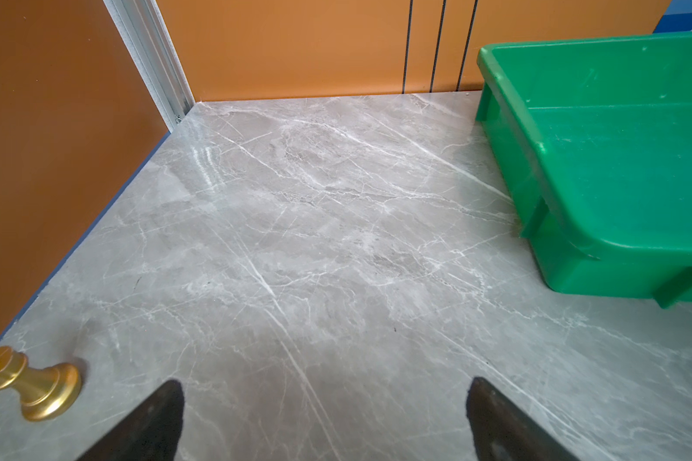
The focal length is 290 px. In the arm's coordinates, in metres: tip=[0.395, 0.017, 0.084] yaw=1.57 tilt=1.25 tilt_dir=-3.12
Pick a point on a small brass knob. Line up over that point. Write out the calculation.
Small brass knob: pixel (26, 386)
Spot straight below the gripper: (338, 444)
Gap right in the picture ≈ -0.162 m
Gap up in the picture ≈ 0.021 m
Picture right, in the arm's axes = (cos(yaw), sin(yaw)) = (cos(1.57), sin(1.57)) = (0.001, 1.000)
Picture up, in the arm's axes = (-sin(yaw), cos(yaw)) = (-1.000, 0.001)
Move = gap right × picture right + gap up × picture up = -0.162 × (0.001, 1.000) + 0.021 × (-1.000, 0.001) = (-0.021, -0.162) m
New position = tip + move = (0.395, 0.017) + (-0.021, -0.162) = (0.374, -0.145) m
Distance to move = √((-0.021)² + (-0.162)²) = 0.163 m
Lined up already (within 0.02 m)? 0.163 ≥ 0.02, so no
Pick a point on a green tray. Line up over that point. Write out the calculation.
Green tray: pixel (623, 162)
Spot straight below the gripper: (338, 444)
Gap right in the picture ≈ 0.252 m
Gap up in the picture ≈ 0.184 m
Picture right, in the arm's axes = (cos(yaw), sin(yaw)) = (cos(1.57), sin(1.57)) = (0.001, 1.000)
Picture up, in the arm's axes = (-sin(yaw), cos(yaw)) = (-1.000, 0.001)
Move = gap right × picture right + gap up × picture up = 0.252 × (0.001, 1.000) + 0.184 × (-1.000, 0.001) = (-0.184, 0.252) m
New position = tip + move = (0.395, 0.017) + (-0.184, 0.252) = (0.211, 0.269) m
Distance to move = √((-0.184)² + 0.252²) = 0.312 m
Lined up already (within 0.02 m)? 0.312 ≥ 0.02, so no
